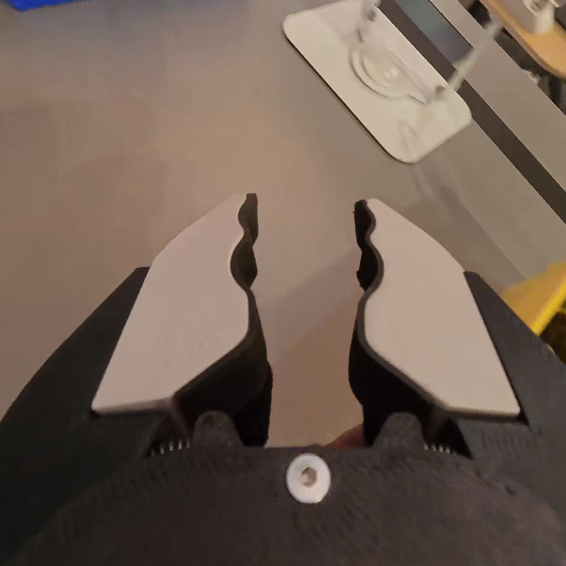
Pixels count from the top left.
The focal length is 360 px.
What's the camera depth reading for the surface at column 137, row 376? (Unit: m) Number only.
0.071

what depth is the surface at column 533, row 421 at
(Unit: m) Number only.
0.062

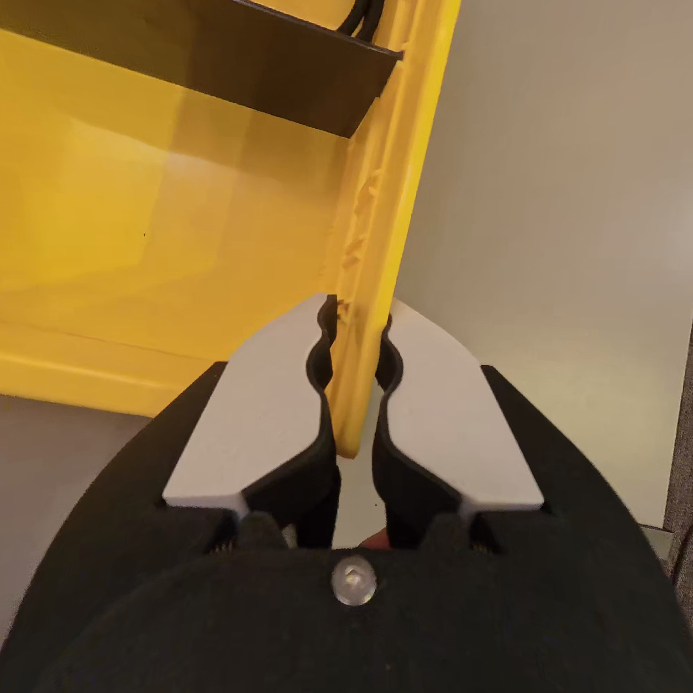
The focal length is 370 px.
What's the camera depth reading for the surface at column 76, row 65? (Unit: m) Number only.
0.173

what depth is the surface at column 557, row 280 at
(Unit: m) Number only.
0.225

